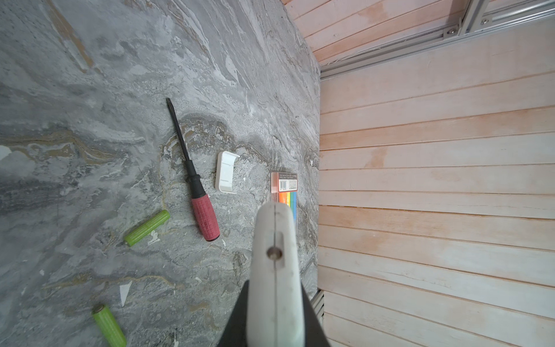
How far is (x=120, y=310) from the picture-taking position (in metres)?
0.18

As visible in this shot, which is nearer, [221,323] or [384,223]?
[221,323]

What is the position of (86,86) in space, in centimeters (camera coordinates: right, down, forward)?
(-15.1, -7.1, 15.9)

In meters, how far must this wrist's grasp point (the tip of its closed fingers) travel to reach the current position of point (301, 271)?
0.47

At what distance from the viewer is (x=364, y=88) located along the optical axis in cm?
64.6

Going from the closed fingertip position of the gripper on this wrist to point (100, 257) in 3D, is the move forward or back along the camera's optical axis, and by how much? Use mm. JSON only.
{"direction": "forward", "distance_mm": 72}

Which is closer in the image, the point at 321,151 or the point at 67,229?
the point at 67,229

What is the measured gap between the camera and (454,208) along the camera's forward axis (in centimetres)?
51.9

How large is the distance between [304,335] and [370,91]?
2.375 ft

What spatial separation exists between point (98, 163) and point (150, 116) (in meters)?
0.06

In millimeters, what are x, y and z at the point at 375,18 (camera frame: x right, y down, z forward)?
(273, -395, 510)

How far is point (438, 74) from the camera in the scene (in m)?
0.55

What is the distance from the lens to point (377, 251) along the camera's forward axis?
0.60m

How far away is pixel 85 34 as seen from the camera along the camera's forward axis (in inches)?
6.23

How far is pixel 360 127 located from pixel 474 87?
0.28 meters

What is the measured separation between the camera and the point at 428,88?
21.94 inches

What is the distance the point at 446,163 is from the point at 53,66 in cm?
74.9

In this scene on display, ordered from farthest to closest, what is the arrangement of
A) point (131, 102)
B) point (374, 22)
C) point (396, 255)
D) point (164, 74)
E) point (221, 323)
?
point (396, 255) > point (374, 22) > point (221, 323) > point (164, 74) > point (131, 102)

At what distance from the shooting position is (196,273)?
24.7 cm

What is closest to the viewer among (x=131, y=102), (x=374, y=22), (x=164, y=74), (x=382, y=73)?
(x=131, y=102)

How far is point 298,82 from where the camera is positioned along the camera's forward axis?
0.51 metres

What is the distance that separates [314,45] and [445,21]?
34.0cm

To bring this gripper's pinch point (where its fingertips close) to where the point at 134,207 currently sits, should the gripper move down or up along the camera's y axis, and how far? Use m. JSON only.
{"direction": "up", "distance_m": 0.025}

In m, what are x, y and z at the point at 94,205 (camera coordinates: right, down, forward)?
(-0.148, 0.020, 0.163)

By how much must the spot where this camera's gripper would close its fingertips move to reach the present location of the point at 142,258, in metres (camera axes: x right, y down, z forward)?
(-0.128, 0.023, 0.100)

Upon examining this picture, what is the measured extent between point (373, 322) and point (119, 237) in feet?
2.36

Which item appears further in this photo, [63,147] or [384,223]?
[384,223]
